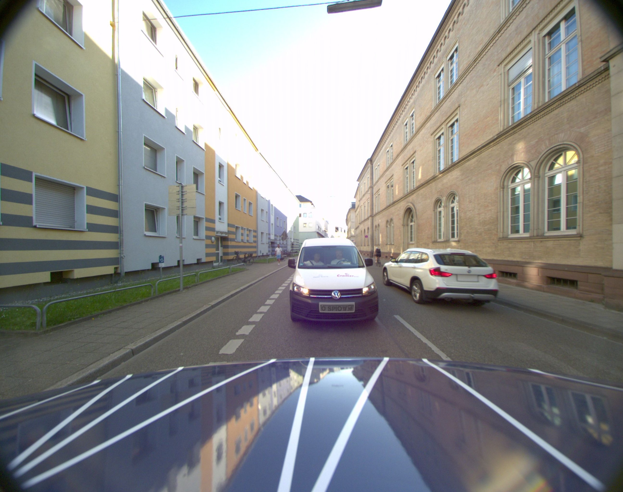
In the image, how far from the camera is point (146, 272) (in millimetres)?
9032

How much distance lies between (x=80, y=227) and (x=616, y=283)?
13987 millimetres

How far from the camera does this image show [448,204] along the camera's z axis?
1252cm

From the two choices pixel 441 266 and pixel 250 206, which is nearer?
pixel 441 266

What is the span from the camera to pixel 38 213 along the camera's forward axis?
5.76 m

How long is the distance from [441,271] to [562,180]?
18.0 feet

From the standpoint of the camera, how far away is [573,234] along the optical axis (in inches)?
252

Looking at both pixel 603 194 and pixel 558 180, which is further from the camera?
pixel 558 180

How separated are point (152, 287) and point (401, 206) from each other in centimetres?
1907

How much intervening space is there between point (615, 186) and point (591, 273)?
7.37 feet

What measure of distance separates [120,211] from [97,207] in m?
0.76

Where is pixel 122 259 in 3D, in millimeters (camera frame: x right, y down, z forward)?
(-6954, 389, 8008)

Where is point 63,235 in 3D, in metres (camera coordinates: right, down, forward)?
(-6.98, -0.36, 6.12)

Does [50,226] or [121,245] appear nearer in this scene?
[50,226]

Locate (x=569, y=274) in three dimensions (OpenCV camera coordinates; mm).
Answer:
(7261, 749, 6186)

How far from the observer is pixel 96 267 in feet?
23.1

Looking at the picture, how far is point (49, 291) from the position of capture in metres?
5.95

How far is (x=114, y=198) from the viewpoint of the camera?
302 inches

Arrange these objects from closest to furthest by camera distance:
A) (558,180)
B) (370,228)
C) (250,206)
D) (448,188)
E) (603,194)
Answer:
(603,194) < (558,180) < (448,188) < (250,206) < (370,228)

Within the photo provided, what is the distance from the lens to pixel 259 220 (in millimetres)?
24762

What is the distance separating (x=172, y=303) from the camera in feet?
20.6

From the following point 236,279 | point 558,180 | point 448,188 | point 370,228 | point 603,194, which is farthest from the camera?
point 370,228

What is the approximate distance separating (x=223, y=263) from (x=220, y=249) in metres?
1.14
